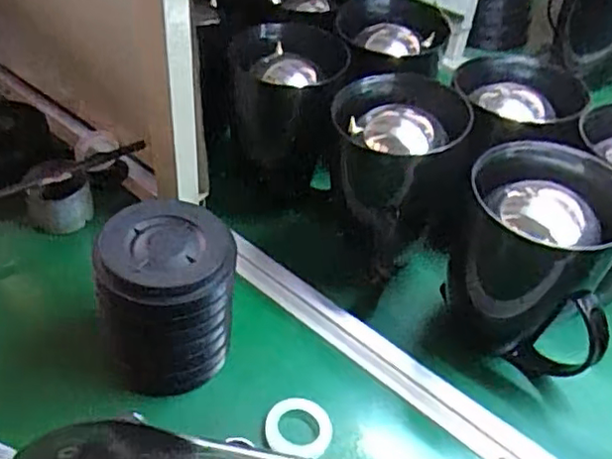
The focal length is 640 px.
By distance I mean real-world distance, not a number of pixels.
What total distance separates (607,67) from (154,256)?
0.787 meters

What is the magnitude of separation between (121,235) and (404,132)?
0.952ft

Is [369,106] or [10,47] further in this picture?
[10,47]

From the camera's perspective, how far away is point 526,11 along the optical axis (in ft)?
3.625

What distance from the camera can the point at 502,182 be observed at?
59.8 centimetres

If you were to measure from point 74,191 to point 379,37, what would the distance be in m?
0.398

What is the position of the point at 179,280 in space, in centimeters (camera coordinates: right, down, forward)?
(-10.3, 4.1, 50.8)

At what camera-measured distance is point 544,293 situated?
58.3cm

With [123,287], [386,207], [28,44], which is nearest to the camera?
[123,287]

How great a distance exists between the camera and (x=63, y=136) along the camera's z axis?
33.01 inches

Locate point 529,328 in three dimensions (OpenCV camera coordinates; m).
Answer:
(0.204, 0.092, 0.617)

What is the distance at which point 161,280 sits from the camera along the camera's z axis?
50.6 cm

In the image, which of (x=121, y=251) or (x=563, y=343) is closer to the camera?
(x=121, y=251)

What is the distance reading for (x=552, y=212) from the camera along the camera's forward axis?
590 mm

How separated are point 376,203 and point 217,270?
233 millimetres

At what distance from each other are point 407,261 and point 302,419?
0.765 ft

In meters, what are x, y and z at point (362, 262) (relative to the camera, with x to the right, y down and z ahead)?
(0.064, 0.038, 0.748)

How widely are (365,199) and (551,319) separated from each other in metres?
0.215

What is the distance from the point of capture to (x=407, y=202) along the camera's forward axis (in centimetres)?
68.3

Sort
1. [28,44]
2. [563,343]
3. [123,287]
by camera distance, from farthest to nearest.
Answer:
[28,44] > [563,343] > [123,287]

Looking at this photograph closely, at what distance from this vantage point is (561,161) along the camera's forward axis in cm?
60.4

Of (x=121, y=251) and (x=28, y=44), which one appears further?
(x=28, y=44)

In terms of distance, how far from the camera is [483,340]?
0.651 m
